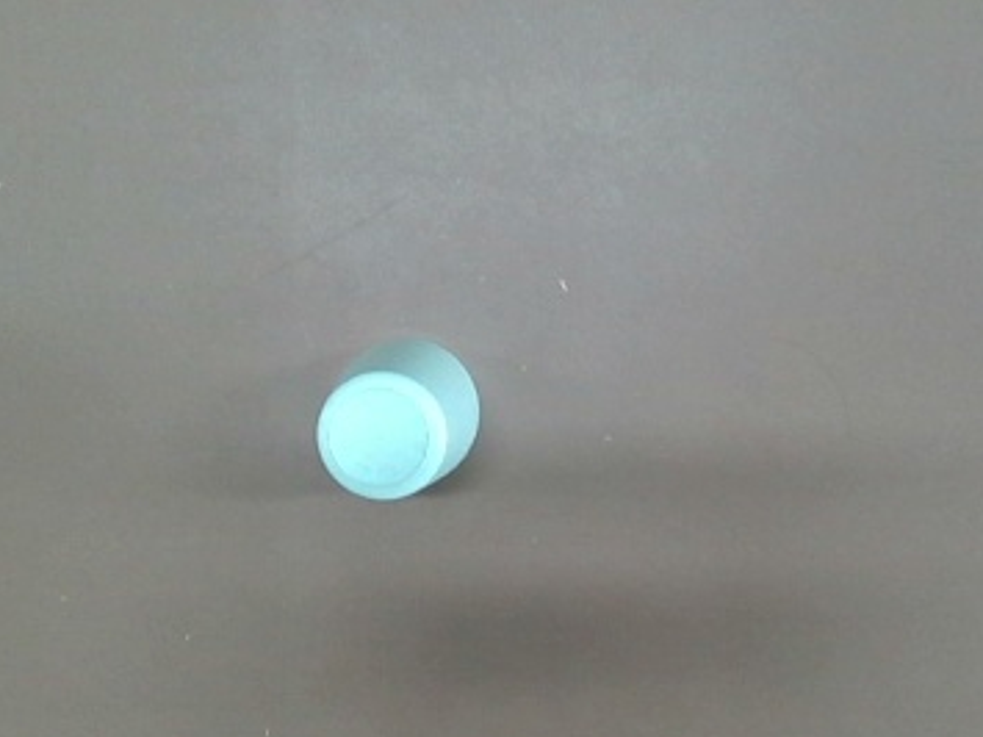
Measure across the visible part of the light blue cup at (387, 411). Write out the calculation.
Actual span ≈ 6.1 cm
Edges: (348, 372), (448, 472)
Apparent span = sqrt((448 - 348)^2 + (472 - 372)^2) = 141 px
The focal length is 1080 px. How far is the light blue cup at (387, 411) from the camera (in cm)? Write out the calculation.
Distance from the camera = focal length * actual span / apparent span = 1080 * 6.1 / 141 = 46.7 cm
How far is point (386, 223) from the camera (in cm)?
53.1
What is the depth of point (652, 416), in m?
0.54
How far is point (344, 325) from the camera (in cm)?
53.8
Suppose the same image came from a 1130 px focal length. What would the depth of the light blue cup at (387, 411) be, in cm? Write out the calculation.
Distance from the camera = focal length * actual span / apparent span = 1130 * 6.1 / 141 = 48.9 cm
